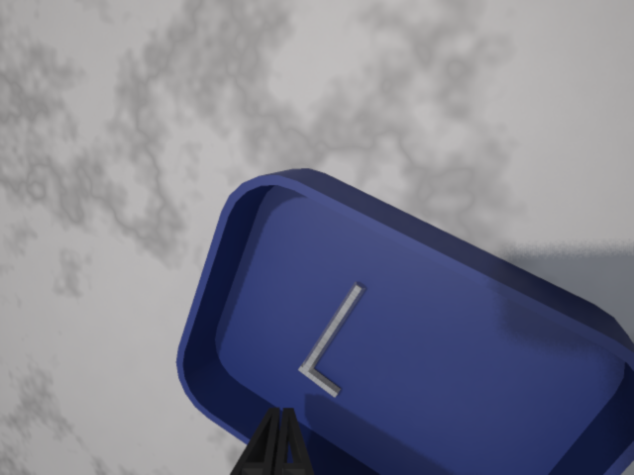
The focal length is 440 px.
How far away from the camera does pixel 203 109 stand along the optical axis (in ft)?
0.522

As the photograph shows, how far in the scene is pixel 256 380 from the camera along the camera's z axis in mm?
175

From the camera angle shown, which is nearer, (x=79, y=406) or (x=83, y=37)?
(x=83, y=37)

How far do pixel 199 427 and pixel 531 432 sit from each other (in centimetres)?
13.6

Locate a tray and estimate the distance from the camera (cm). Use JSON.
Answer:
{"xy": [400, 343], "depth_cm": 14.9}

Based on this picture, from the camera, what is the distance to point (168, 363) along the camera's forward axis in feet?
0.641

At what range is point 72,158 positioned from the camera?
188 mm

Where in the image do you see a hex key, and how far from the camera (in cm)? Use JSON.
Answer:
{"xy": [328, 337], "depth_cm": 15.4}

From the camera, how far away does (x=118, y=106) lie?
0.567 feet

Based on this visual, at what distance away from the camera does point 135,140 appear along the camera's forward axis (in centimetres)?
17.4

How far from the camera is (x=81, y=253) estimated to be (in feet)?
0.655

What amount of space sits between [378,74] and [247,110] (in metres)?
0.048

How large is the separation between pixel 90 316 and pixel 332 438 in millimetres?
126

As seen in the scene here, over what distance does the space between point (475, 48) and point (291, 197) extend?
0.236 feet

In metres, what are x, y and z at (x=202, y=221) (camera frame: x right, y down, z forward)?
(-0.045, -0.006, 0.171)

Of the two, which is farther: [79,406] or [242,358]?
[79,406]

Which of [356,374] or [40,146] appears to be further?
[40,146]

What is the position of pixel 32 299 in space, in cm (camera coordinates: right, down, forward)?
(-14.3, 3.1, 22.0)

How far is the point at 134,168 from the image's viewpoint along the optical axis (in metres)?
0.177
